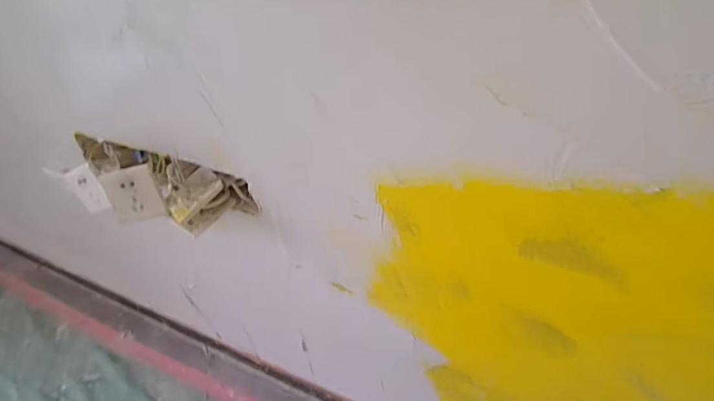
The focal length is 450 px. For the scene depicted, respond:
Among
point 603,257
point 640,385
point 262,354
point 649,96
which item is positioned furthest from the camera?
point 262,354

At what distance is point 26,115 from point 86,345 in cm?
72.4

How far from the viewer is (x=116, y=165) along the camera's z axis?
81.4 cm

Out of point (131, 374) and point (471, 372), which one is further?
point (131, 374)

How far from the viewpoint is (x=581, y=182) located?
1.365 feet

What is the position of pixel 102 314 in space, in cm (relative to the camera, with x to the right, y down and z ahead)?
(-73.4, 32.8, 129.3)

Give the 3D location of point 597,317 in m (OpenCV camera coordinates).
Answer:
(0.270, 0.131, 0.501)

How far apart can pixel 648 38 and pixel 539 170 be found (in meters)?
0.138

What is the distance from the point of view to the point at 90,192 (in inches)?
28.43

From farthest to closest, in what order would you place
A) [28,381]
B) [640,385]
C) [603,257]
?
1. [28,381]
2. [640,385]
3. [603,257]

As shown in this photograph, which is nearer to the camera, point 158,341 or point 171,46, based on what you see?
point 171,46

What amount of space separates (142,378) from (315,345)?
1.718 ft

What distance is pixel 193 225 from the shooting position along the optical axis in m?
0.695

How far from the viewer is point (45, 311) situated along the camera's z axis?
1.315 meters

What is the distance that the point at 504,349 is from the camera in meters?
0.628

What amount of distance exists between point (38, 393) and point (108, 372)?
16.2 centimetres

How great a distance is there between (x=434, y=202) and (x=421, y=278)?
14.4 centimetres

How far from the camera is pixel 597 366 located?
55.9 centimetres

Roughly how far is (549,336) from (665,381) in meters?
0.127

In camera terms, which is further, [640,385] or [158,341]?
[158,341]

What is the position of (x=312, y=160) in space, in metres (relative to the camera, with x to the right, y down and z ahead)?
(-0.056, -0.051, 0.570)

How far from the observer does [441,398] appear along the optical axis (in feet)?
2.569

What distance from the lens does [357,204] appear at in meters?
0.582
